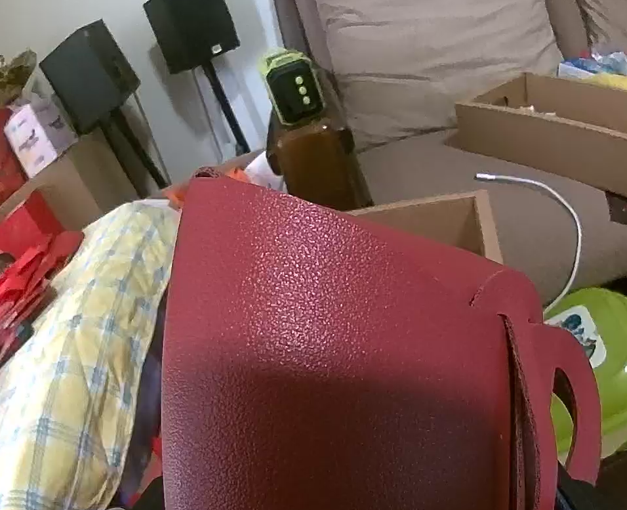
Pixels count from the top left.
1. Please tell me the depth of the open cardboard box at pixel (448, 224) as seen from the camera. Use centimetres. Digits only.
38.5
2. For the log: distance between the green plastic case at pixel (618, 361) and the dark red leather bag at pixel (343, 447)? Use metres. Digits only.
0.445
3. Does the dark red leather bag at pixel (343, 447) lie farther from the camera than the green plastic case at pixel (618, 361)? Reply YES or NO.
NO
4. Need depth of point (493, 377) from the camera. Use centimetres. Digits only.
7.1
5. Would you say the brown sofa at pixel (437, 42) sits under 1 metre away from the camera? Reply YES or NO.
YES
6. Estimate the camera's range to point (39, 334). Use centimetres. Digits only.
27.2
